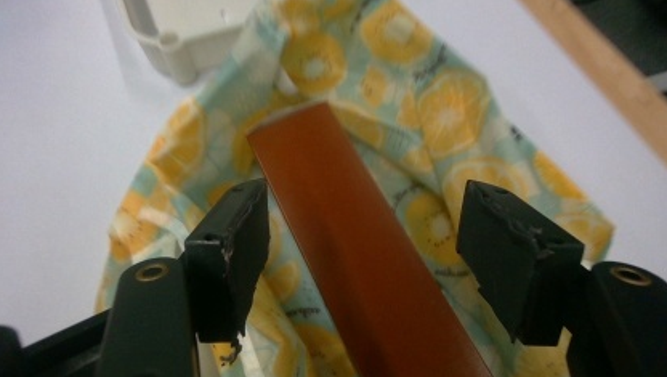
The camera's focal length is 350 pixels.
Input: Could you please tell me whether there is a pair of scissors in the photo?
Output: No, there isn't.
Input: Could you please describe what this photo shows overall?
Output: A black two-fingered gripper is held open above a long, flat-sided reddish-brown object. The object rests on a crumpled cloth printed with yellow citrus fruit, on a white surface. Part of a white plastic item is visible near the top left.
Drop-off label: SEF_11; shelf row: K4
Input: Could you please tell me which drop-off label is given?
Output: The drop-off label is SEF_11.
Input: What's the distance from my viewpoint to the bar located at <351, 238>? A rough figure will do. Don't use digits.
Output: Sixteen centimetres
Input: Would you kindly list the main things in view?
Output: There is a patterned cloth, a long brown bar-like object, part of a white plastic item and two black gripper fingers.
